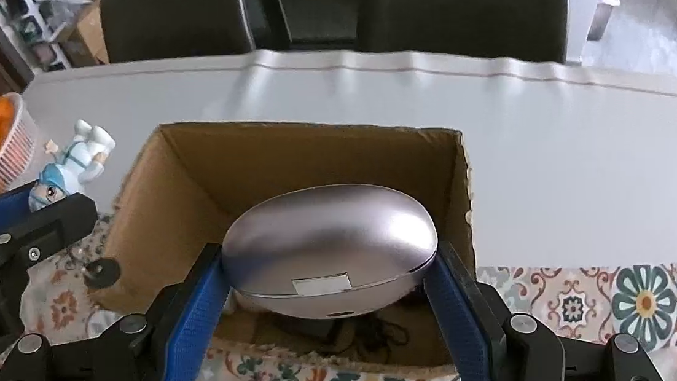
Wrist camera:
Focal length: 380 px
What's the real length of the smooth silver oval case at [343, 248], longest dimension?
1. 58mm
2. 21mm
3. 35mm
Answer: 1
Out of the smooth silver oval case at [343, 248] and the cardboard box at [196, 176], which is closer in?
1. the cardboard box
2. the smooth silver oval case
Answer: 2
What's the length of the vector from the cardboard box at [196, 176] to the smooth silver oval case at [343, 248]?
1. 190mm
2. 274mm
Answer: 2
